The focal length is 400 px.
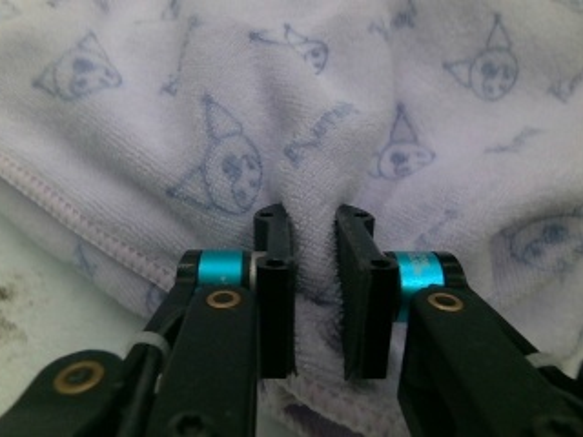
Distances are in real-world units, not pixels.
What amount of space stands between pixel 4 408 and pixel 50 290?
0.110ft

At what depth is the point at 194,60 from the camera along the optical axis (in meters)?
0.122

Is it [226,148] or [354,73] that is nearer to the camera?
[226,148]

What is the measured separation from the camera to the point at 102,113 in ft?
0.350

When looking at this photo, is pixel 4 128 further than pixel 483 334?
Yes

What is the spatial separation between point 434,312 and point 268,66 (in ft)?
0.282

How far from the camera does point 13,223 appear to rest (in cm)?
12.3

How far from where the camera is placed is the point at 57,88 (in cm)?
11.1

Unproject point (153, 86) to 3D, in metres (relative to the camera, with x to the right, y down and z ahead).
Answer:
(-0.043, -0.041, 0.121)

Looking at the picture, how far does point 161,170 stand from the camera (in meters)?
0.101

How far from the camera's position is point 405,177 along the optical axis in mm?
129

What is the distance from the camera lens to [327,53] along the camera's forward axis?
13.2 centimetres

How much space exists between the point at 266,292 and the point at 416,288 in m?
0.030

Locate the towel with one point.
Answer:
(341, 110)

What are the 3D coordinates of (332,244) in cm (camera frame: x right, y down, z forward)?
(1.0, 0.7, 10.0)

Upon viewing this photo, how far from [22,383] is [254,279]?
0.079 metres

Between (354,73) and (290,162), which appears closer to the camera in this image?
(290,162)

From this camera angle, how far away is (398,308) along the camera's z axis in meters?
0.080
